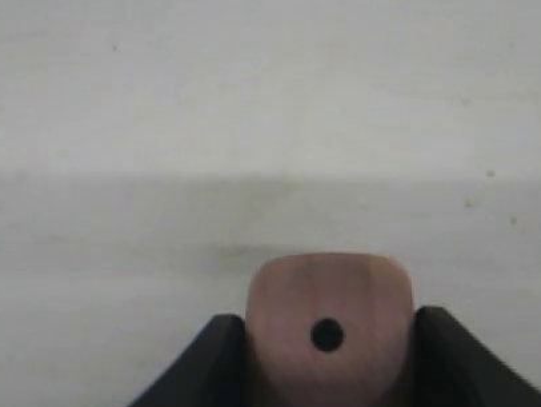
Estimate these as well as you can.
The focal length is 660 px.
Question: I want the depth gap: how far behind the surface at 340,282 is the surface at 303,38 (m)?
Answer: 0.057

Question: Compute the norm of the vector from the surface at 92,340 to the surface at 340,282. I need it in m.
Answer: 0.083

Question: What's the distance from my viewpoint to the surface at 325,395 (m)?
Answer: 0.104

